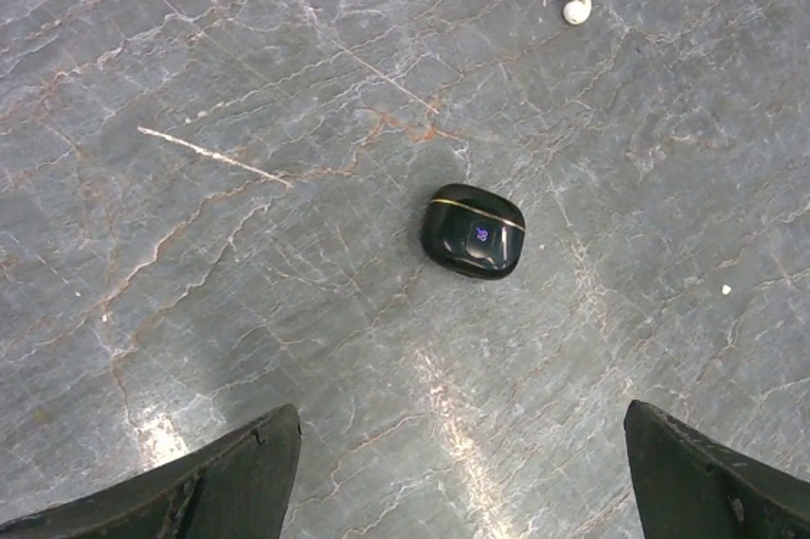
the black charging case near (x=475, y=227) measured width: 51 millimeters.
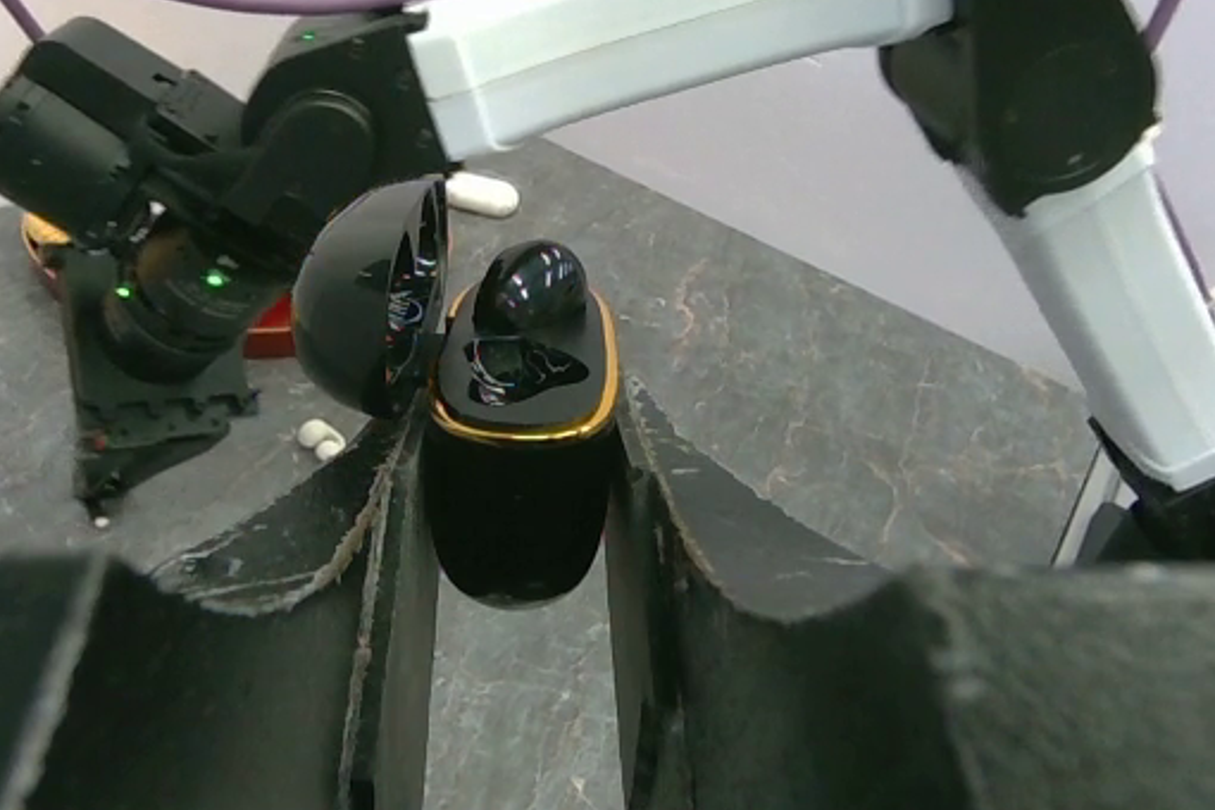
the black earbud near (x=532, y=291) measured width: 15 millimeters.
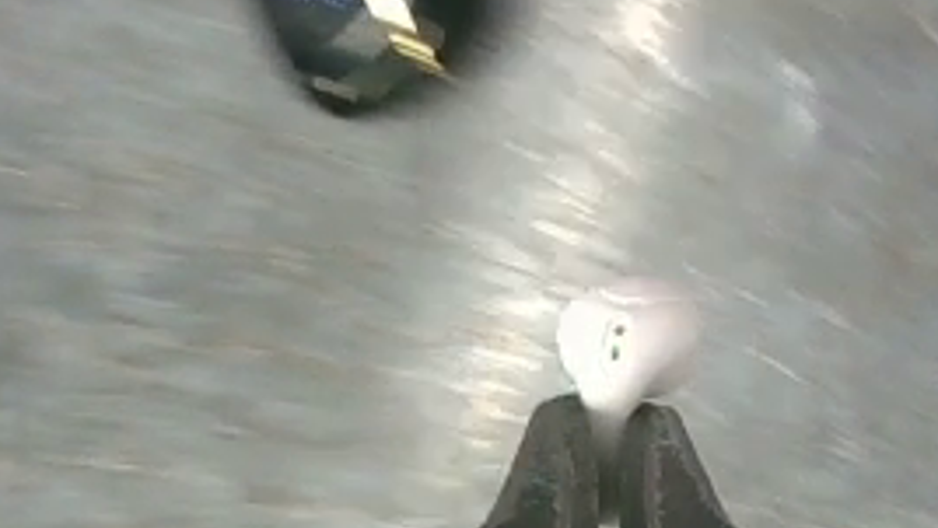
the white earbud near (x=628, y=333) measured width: 15 millimeters.
